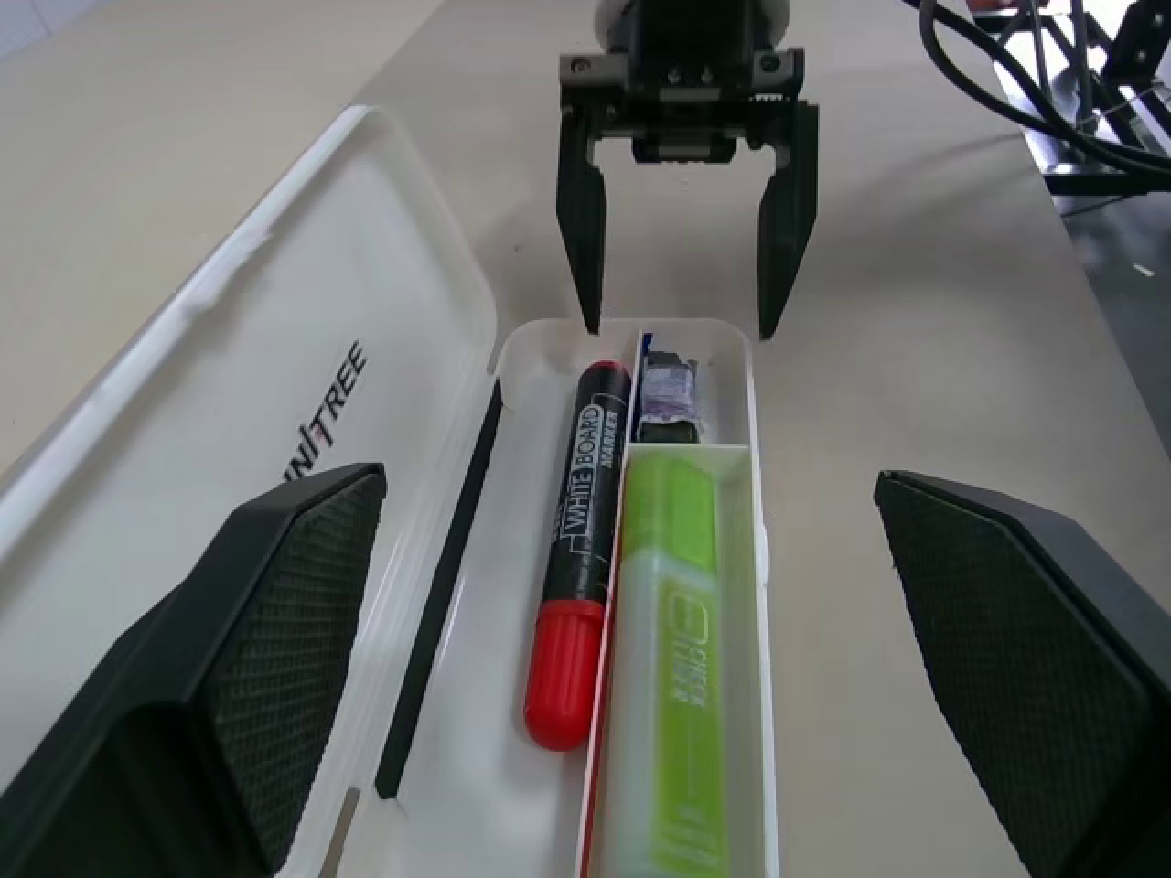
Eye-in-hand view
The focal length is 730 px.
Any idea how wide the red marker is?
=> approx. 16 mm
